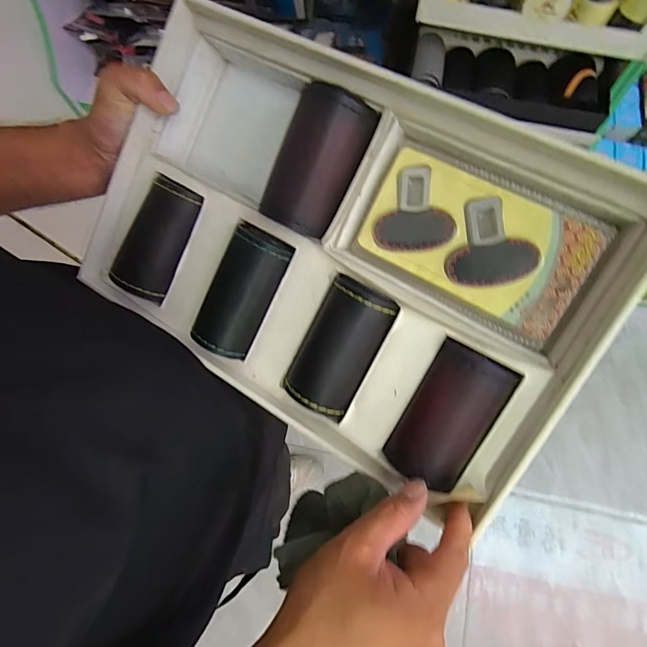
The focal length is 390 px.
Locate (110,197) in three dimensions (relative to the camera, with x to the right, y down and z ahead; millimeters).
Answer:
(-197, -119, 373)

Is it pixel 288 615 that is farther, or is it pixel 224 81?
pixel 224 81

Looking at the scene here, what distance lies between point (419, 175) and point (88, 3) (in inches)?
39.02

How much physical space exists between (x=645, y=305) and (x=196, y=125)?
151.0 cm

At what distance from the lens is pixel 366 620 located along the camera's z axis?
21.4 centimetres

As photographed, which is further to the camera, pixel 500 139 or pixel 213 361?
pixel 213 361

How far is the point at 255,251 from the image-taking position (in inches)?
12.17

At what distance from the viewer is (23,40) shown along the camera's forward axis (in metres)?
0.87

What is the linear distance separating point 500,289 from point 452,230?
0.06m

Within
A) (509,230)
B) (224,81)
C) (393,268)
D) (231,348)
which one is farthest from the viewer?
(224,81)

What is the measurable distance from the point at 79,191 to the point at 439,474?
15.79 inches

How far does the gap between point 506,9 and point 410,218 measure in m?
0.55

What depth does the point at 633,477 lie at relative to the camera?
114.2 centimetres

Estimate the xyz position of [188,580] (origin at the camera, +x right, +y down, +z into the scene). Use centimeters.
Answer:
(-11.6, 22.1, 35.5)

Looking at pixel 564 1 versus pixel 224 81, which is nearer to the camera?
pixel 224 81

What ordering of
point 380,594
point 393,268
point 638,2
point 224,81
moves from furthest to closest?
point 638,2 > point 224,81 > point 393,268 > point 380,594

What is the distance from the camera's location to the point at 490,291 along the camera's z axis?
0.914ft

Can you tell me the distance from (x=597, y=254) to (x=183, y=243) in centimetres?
32.8

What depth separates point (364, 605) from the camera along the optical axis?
217 millimetres

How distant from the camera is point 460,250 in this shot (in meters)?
0.28

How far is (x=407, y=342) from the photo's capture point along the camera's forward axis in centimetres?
28.9

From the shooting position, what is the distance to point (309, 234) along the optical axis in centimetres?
31.0

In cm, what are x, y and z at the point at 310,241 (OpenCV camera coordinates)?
(-1.0, -6.7, 31.0)
